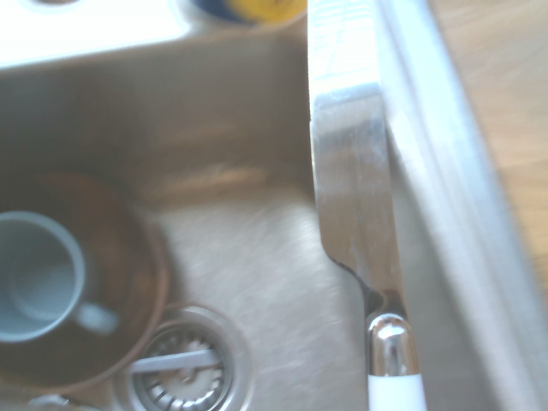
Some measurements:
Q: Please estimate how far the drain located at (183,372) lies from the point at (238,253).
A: Looks like 115 millimetres.
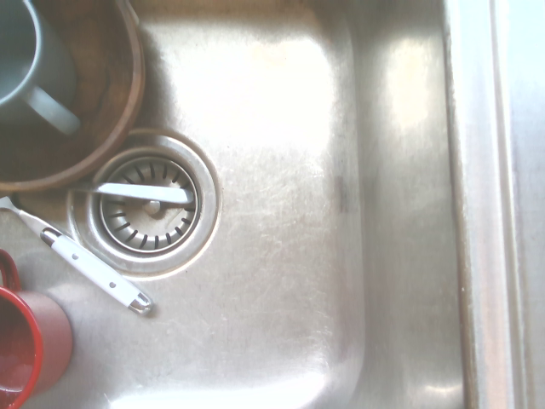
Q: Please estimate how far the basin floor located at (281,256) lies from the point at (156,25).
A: Looks like 215 millimetres.
